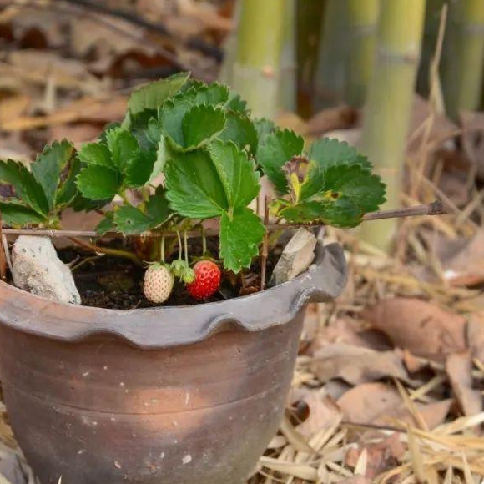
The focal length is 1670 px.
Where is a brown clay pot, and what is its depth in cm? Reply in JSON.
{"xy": [146, 390], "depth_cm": 109.2}
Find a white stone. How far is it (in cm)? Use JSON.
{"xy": [42, 269], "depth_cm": 109.7}
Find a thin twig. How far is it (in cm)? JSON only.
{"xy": [90, 233], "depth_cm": 109.5}
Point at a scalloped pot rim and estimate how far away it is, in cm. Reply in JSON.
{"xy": [148, 320], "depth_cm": 105.9}
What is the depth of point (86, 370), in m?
1.09
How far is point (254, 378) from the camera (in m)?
1.12
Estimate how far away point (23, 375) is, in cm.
111.5
